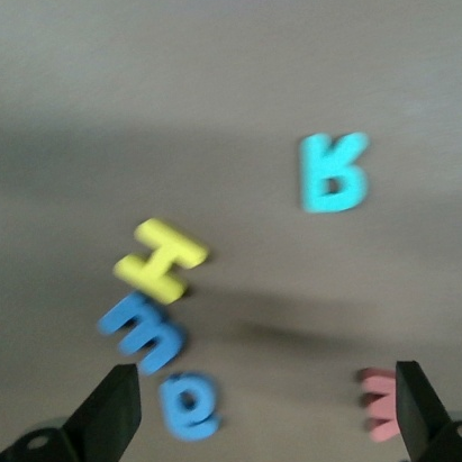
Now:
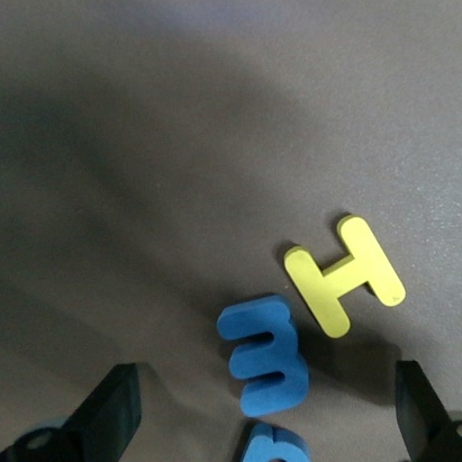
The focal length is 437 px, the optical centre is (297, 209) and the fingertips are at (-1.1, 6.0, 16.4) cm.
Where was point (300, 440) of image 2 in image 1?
[198, 372]
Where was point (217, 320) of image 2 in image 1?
[98, 324]
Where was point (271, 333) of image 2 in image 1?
[143, 315]
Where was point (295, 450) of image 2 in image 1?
[194, 380]
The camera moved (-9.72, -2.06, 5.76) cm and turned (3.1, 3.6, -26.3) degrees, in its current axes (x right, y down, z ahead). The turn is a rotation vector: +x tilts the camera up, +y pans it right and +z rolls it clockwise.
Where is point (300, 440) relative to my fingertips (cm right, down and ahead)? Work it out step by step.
Match in image 1: (198, 372)
Lens distortion: small
Without the rotation = (198, 372) rotated by (-3.1, -3.6, 26.3) degrees = (97, 332)
Parallax in x = 97 − 300 = -203 px
Pixels from centre = 97 − 297 = -200 px
Depth = (focal length × move right − pixels from centre × move ahead) ÷ parallax = (437 × (-9.72) − (-200) × 5.76) ÷ (-203) = (-4247.64 − (-1152)) ÷ (-203) = -3095.64 ÷ (-203) = 15.2 cm
Right of the camera = (x − centre x) × depth ÷ focal length = (300 − 297) × 15.2 ÷ 437 = 0.1 cm
Down from the camera = (y − centre y) × depth ÷ focal length = (440 − 209) × 15.2 ÷ 437 = 8.0 cm
Offset = (right, down, depth) − fingertips = (0.1, 8.0, 15.2) − (-1.1, 6.0, 16.4) = (1.2, 2.0, -1.2) cm
Between the fingers? no
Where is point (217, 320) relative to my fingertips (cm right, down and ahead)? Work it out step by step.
Match in image 1: (98, 324)
Lens distortion: small
Without the rotation = (98, 324) rotated by (-3.1, -3.6, 26.3) degrees = (25, 242)
Parallax in x = 25 − 217 = -192 px
Pixels from centre = 25 − 297 = -272 px
Depth = (focal length × move right − pixels from centre × move ahead) ÷ parallax = (437 × (-9.72) − (-272) × 5.76) ÷ (-192) = (-4247.64 − (-1566.72)) ÷ (-192) = -2680.92 ÷ (-192) = 14.0 cm
Right of the camera = (x − centre x) × depth ÷ focal length = (217 − 297) × 14.0 ÷ 437 = -2.6 cm
Down from the camera = (y − centre y) × depth ÷ focal length = (320 − 209) × 14.0 ÷ 437 = 3.6 cm
Offset = (right, down, depth) − fingertips = (-2.6, 3.6, 14.0) − (-1.1, 6.0, 16.4) = (-1.5, -2.4, -2.4) cm
Between the fingers? no
